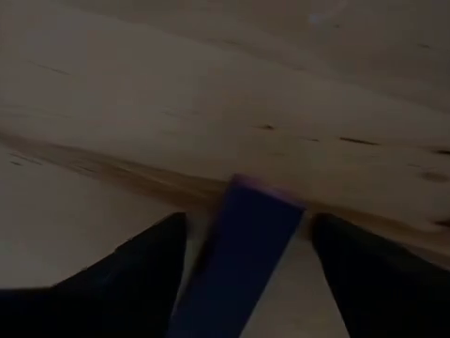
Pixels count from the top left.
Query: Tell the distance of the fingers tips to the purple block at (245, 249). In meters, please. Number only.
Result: 0.016
